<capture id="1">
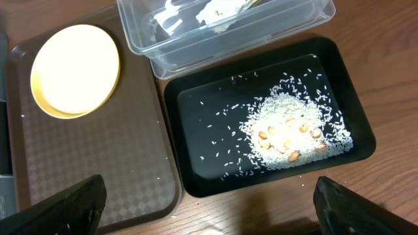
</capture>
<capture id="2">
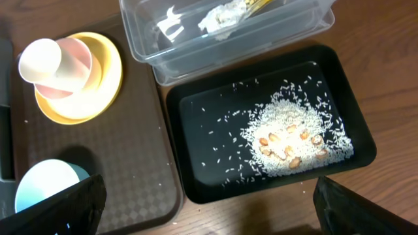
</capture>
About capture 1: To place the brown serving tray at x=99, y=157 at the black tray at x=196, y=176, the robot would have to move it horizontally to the right in the image.
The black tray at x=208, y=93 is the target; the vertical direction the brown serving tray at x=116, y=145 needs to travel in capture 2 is up.
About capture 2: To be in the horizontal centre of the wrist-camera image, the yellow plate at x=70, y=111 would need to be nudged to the right.
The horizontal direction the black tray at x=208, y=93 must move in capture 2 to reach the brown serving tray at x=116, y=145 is left.
